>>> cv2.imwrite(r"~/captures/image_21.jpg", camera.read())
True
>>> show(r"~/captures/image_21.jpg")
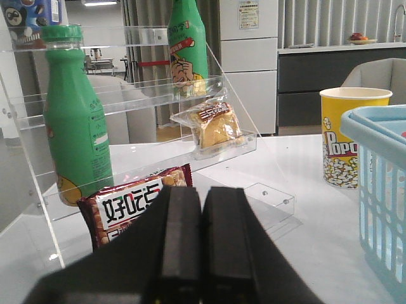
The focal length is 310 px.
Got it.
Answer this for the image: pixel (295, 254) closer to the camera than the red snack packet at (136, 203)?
nope

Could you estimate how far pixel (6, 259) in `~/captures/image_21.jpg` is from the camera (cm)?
44.5

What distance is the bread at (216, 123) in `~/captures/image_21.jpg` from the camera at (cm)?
50.1

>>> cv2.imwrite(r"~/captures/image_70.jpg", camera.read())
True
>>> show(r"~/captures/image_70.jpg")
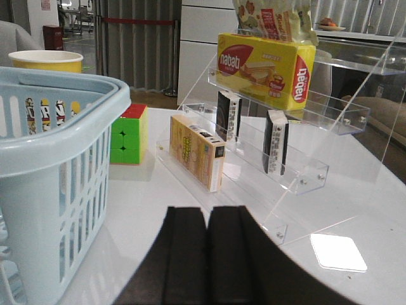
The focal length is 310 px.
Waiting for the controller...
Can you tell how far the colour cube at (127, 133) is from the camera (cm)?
55.1

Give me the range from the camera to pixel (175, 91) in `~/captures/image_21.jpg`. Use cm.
50.1

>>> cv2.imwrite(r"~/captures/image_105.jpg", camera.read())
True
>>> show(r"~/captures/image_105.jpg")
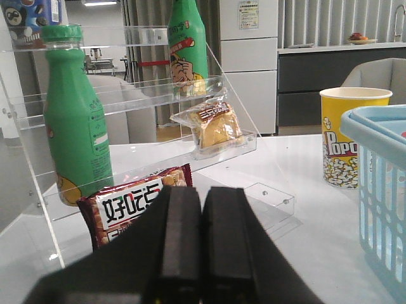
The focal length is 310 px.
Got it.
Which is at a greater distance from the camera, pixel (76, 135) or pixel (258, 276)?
pixel (76, 135)

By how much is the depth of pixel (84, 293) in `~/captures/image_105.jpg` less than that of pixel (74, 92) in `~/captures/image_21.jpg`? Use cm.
28.5

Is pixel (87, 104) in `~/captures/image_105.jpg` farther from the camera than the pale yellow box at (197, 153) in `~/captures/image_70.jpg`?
nope

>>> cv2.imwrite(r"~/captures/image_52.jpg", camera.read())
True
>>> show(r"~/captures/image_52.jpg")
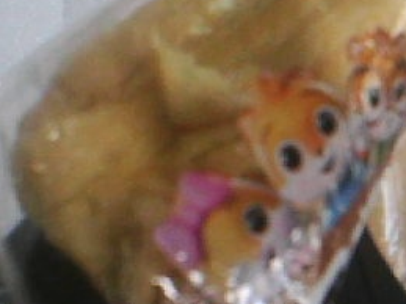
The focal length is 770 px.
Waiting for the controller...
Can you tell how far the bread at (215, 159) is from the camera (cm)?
8.9

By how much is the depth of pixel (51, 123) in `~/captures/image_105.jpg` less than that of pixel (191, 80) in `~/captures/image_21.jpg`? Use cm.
17.8

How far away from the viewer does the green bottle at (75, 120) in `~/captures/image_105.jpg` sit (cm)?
34.6

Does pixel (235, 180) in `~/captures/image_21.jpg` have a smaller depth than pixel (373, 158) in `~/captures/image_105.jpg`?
nope

